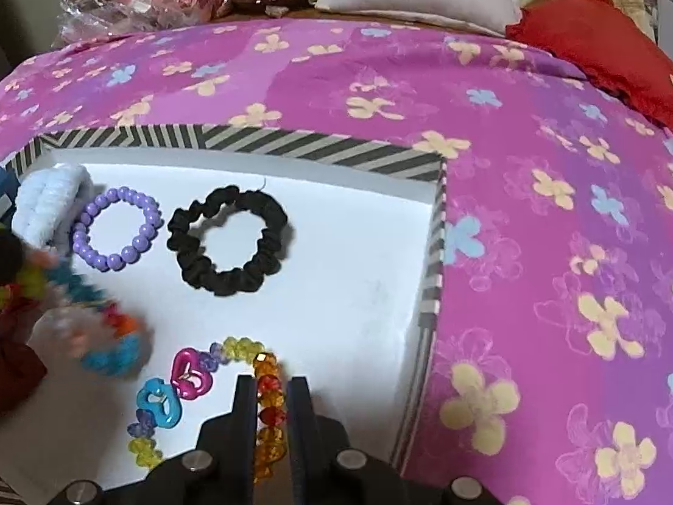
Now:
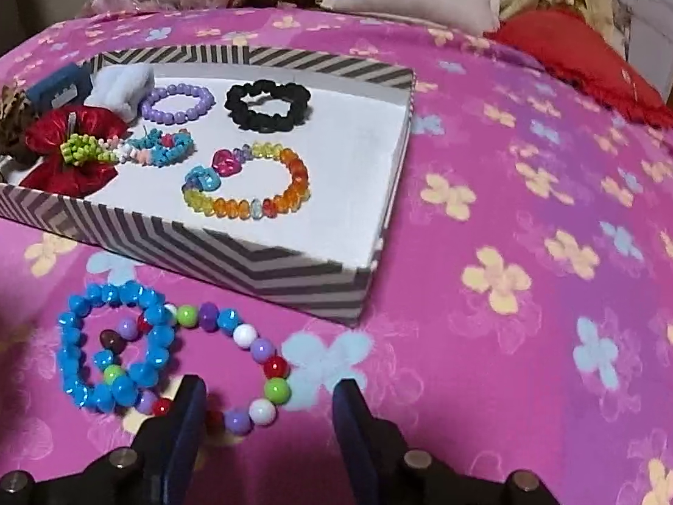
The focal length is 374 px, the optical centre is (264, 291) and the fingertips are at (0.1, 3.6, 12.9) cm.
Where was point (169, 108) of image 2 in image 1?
[104, 243]
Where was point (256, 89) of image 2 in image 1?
[212, 205]
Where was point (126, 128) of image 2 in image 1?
[53, 286]
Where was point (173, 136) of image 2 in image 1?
[108, 305]
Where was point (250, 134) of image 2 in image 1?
[205, 298]
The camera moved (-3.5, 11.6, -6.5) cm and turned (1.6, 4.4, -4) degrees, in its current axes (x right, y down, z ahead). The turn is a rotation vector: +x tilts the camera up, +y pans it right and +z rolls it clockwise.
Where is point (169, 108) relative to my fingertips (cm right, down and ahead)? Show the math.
In image 1: (104, 243)
Lens distortion: too large to triangulate
Depth ≈ 28.4 cm
Right of the camera ≈ -8.2 cm
Down from the camera ≈ -15.6 cm
Offset = (right, down, depth) - fingertips = (-8.2, -15.6, 28.4) - (0.1, 3.6, 12.9) = (-8.3, -19.2, 15.5) cm
Between the fingers? no
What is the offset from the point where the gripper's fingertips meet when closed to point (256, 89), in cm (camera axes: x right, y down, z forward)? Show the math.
In image 1: (212, 205)
Lens distortion: too large to triangulate
Depth ≈ 26.2 cm
Right of the camera ≈ -0.7 cm
Down from the camera ≈ -15.8 cm
Offset = (right, down, depth) - fingertips = (-0.7, -15.8, 26.2) - (0.1, 3.6, 12.9) = (-0.8, -19.4, 13.3) cm
Between the fingers? no
